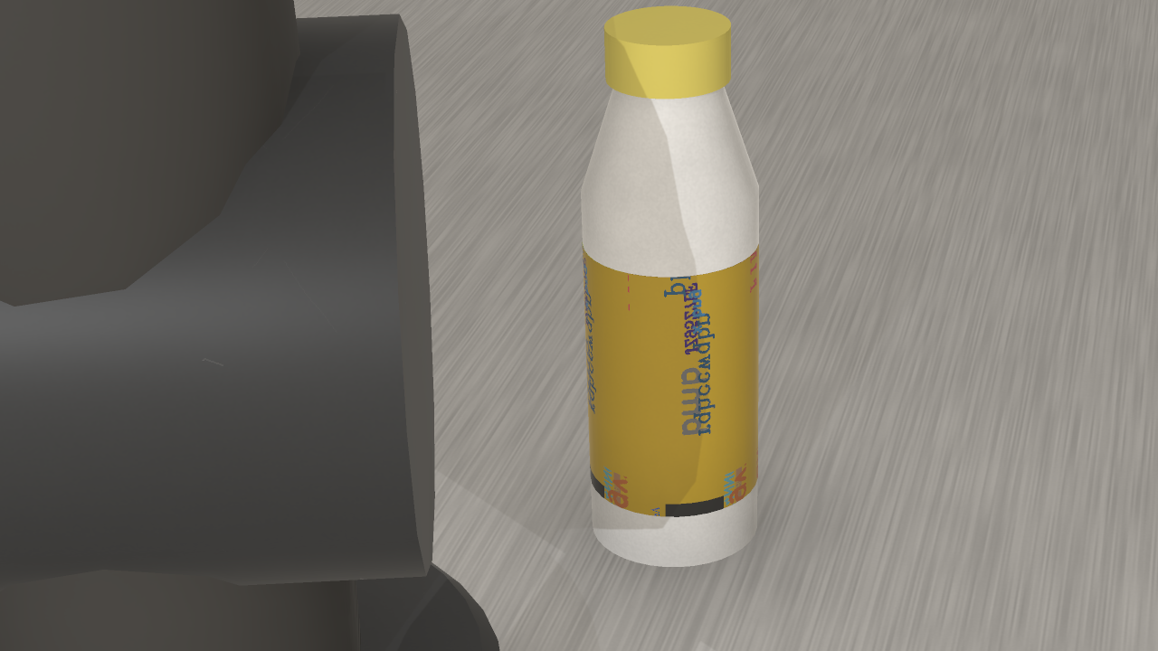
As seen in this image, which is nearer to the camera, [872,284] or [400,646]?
[400,646]

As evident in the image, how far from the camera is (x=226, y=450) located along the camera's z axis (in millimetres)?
357

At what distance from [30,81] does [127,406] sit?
0.06 m

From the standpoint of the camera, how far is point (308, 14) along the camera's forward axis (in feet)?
3.17

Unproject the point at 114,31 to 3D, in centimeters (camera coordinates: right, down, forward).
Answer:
(-7.1, -4.5, 32.2)

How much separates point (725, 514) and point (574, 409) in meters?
0.09

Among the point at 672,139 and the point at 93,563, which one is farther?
the point at 672,139

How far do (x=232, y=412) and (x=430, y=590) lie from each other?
123 millimetres

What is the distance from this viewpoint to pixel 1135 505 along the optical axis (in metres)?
0.56

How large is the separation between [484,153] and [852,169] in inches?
5.52

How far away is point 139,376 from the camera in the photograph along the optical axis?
1.155 feet

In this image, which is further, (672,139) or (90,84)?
(672,139)

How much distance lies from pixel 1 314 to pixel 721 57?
20.0cm

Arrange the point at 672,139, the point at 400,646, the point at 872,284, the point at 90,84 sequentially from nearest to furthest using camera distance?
the point at 90,84 → the point at 400,646 → the point at 672,139 → the point at 872,284

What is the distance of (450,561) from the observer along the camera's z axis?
21.31 inches

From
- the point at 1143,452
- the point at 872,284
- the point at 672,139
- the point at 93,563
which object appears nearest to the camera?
the point at 93,563

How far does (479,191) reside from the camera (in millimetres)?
767

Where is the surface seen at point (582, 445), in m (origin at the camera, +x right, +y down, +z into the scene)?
(0.001, 0.034, 0.594)

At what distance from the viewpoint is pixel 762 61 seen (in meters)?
0.89

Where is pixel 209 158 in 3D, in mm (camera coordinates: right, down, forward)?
(-61, -28, 345)

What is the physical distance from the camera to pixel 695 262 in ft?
1.64

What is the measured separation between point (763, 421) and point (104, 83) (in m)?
0.31

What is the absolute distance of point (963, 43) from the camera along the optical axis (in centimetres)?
89.8
